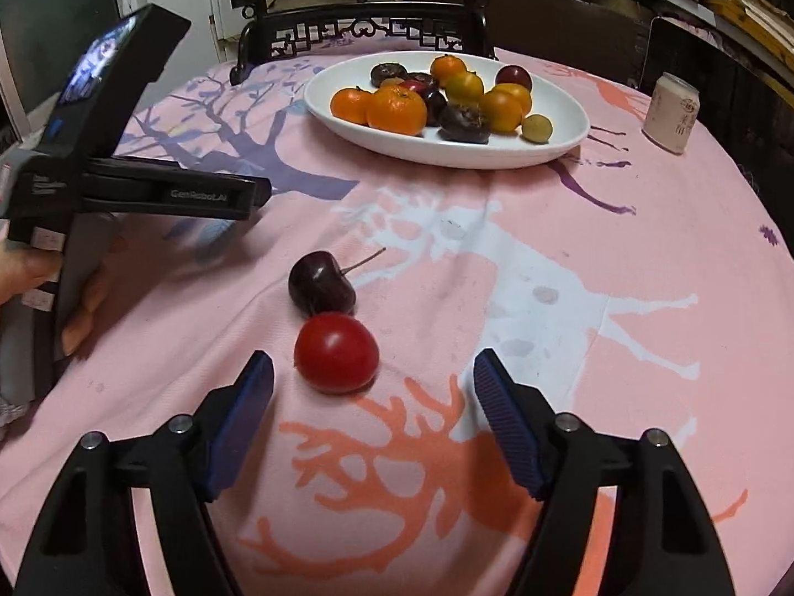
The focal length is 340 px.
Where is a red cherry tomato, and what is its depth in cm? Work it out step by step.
Location: (336, 351)
Endpoints: (294, 353), (378, 353)
Size in pixels = 378 − 294 = 84 px
Physical size ≈ 3.1 cm
Distance from the camera = focal length × physical size / size in pixels = 340 × 3.1 / 84 = 12.5 cm
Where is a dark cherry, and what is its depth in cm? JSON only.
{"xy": [319, 283], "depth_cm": 14.2}
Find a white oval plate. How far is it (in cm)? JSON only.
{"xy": [557, 149], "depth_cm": 19.4}
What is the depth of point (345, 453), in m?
0.114
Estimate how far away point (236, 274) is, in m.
0.176
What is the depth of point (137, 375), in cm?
13.4
